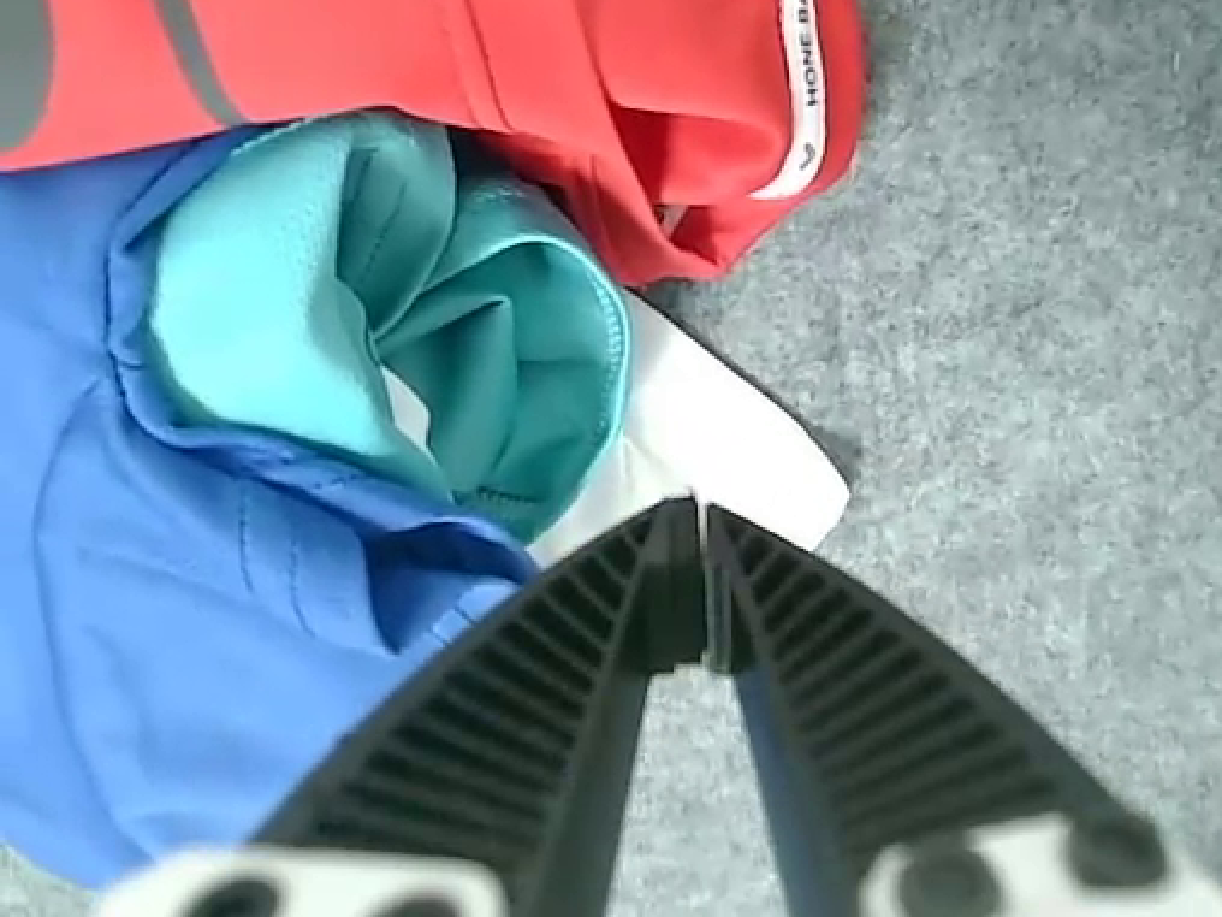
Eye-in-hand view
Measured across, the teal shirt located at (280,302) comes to 5.2 cm.
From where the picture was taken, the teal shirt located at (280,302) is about 15.4 cm away.
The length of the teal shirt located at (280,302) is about 8.7 cm.
